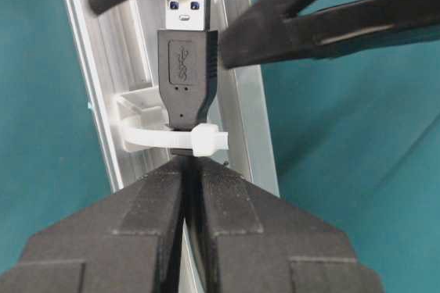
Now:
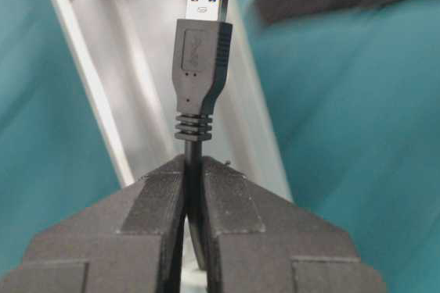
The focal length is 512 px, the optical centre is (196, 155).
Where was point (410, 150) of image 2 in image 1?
[390, 65]
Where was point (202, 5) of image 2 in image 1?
moved
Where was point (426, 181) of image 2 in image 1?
[402, 101]
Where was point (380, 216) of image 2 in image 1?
[352, 131]
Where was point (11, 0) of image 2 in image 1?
out of view
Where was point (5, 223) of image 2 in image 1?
out of view
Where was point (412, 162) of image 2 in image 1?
[391, 78]
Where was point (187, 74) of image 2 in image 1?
moved
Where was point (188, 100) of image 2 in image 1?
moved
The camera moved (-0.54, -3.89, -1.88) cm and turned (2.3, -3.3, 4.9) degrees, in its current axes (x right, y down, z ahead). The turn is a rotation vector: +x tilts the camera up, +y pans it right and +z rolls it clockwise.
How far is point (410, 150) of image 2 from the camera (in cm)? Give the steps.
Match in image 1: (390, 65)
Lens distortion: small
Corrected for the turn = (390, 65) rotated by (-2.3, 3.3, -4.9) degrees = (415, 66)
Parallax in y = 66 - 150 = -84 px
Pixels from centre = 66 - 155 = -89 px
Depth = (focal length × move down - pixels from centre × move ahead) / parallax = (512 × (-3.89) - (-89) × (-1.88)) / (-84) = (-1991.68 - 167.32) / (-84) = -2159 / (-84) = 25.7 cm
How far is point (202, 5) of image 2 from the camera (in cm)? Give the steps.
Match in image 1: it moved, so can't triangulate
Estimated depth ≈ 14.4 cm
